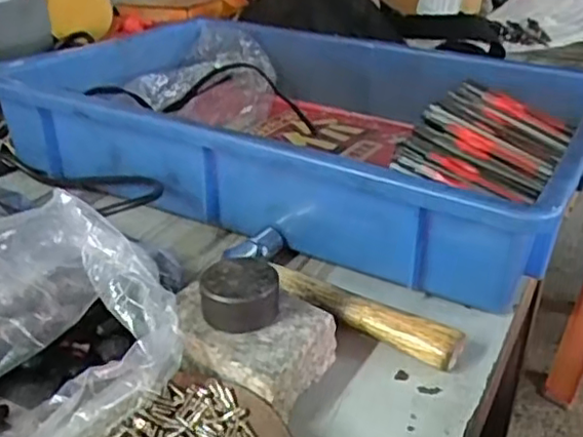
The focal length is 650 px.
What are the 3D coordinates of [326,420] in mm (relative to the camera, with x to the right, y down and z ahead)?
(17, 94, 303)

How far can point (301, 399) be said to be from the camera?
31.3 cm

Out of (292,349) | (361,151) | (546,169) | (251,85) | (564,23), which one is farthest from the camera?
(564,23)

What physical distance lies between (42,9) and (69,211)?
16.97 inches

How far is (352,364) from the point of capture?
0.34m

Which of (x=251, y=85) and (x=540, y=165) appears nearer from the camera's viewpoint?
(x=540, y=165)

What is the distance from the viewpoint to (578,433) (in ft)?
3.80

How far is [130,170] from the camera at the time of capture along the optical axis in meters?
0.48

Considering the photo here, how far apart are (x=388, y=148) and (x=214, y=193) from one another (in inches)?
8.51

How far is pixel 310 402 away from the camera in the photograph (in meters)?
0.31

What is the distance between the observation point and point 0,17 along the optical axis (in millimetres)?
666

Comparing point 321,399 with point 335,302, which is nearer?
point 321,399

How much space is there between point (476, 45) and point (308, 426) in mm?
687

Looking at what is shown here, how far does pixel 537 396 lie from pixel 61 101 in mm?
1135

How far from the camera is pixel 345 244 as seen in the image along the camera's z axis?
1.341 feet

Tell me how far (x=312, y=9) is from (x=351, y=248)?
38.4 centimetres

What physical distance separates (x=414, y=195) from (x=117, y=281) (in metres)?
0.16

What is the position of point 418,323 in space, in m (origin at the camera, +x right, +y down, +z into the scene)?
(0.066, 0.055, 0.337)

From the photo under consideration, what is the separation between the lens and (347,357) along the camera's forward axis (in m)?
0.34

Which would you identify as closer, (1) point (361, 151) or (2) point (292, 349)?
(2) point (292, 349)

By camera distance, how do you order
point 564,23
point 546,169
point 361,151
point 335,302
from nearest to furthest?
1. point 335,302
2. point 546,169
3. point 361,151
4. point 564,23

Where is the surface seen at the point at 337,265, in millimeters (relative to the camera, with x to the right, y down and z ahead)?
(29, 30, 419)

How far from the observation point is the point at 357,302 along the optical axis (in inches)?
14.01
